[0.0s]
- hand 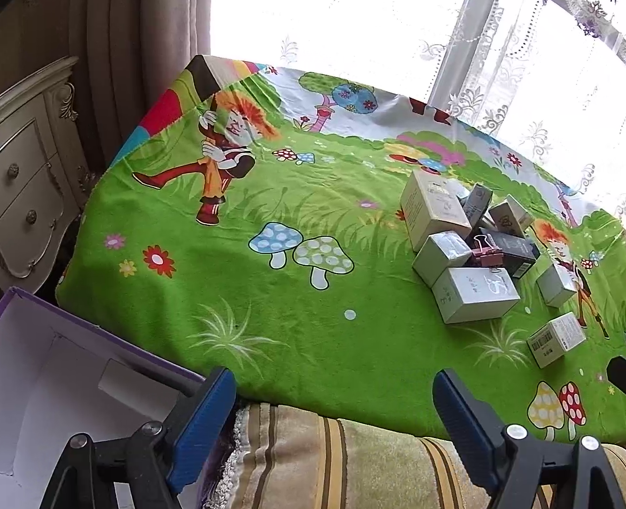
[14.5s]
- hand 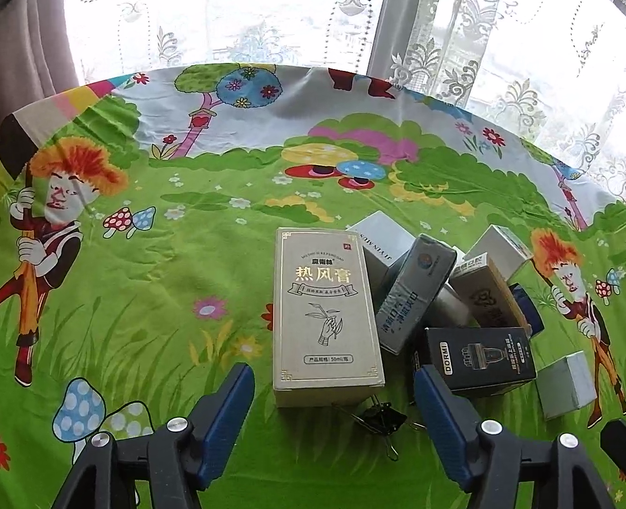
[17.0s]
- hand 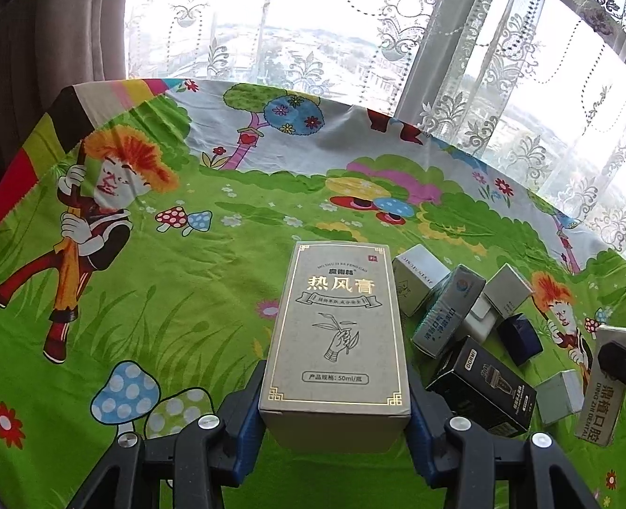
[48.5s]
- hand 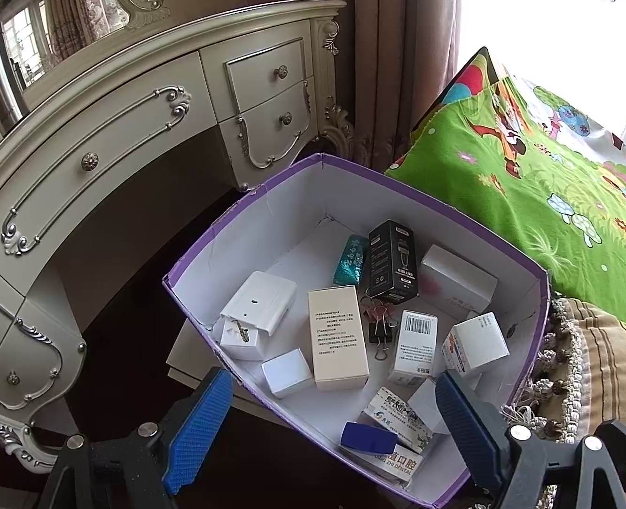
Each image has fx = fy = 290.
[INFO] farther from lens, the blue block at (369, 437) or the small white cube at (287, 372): the small white cube
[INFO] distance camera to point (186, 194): 100 centimetres
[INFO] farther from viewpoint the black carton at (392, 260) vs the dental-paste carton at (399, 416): the black carton
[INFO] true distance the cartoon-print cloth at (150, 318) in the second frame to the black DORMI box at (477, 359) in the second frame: 22 centimetres
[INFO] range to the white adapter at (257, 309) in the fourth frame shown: 30 centimetres
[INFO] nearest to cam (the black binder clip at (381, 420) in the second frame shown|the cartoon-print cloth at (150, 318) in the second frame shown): the black binder clip
